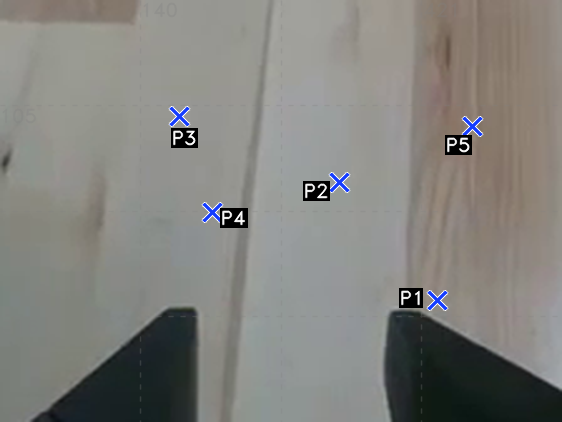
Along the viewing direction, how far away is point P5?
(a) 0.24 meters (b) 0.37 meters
(a)
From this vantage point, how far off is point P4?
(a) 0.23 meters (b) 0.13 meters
(a)
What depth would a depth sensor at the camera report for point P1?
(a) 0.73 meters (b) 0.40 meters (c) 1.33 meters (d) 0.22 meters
(d)
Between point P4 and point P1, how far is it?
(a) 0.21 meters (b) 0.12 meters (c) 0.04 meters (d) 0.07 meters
(d)
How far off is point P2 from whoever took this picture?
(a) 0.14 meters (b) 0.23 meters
(b)
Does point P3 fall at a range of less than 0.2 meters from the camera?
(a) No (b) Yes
(a)
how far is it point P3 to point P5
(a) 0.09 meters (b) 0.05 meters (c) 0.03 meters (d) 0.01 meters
(a)
